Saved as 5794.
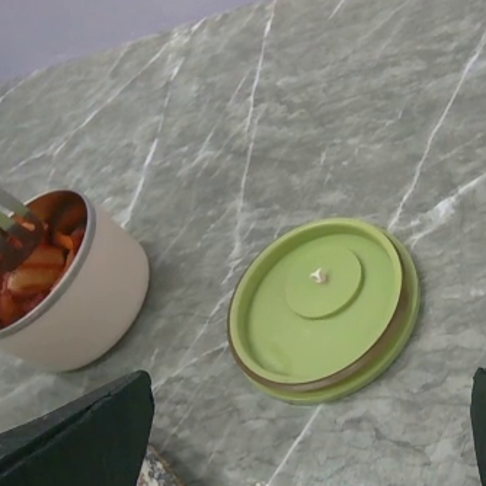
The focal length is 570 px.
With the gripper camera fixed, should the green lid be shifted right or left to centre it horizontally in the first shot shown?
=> left
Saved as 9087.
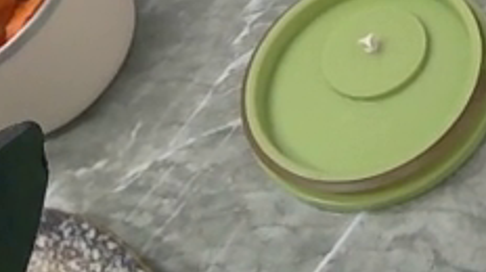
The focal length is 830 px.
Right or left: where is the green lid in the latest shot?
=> right
